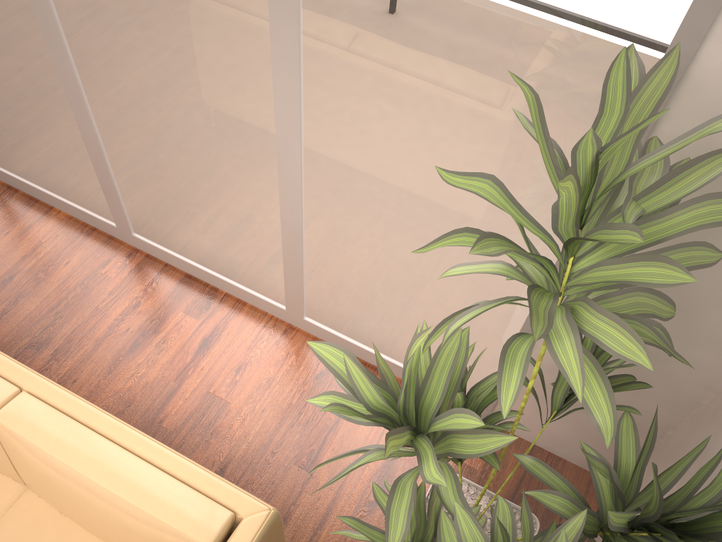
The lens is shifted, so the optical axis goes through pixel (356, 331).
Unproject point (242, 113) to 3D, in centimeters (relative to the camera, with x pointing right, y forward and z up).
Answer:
(-39, 213, 74)

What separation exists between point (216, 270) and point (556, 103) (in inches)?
76.1

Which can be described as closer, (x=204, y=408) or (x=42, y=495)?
(x=42, y=495)

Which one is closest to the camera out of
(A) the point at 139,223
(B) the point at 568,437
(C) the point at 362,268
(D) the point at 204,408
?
(C) the point at 362,268

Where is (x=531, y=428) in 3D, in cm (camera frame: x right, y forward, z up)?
(78, 275, -43)

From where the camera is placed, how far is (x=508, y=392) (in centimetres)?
124

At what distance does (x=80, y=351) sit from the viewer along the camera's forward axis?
295 centimetres

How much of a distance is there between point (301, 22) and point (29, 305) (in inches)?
83.0

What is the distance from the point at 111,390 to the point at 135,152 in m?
1.07

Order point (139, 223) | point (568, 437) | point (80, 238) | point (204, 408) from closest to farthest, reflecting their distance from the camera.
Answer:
1. point (568, 437)
2. point (204, 408)
3. point (139, 223)
4. point (80, 238)

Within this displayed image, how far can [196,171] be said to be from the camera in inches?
99.1

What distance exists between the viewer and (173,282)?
320 cm

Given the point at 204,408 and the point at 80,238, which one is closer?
the point at 204,408

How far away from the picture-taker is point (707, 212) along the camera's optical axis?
3.77 ft

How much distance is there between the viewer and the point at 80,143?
2788 mm

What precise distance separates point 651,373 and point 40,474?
6.57 ft

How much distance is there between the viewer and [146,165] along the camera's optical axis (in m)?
2.66

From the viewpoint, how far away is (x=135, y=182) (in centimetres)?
281

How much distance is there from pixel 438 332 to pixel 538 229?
13.1 inches

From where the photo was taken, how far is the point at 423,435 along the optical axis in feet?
4.68

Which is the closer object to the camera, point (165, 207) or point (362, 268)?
point (362, 268)

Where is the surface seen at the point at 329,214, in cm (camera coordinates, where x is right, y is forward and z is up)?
(-10, 231, 43)

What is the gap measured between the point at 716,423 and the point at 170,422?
2.13 metres
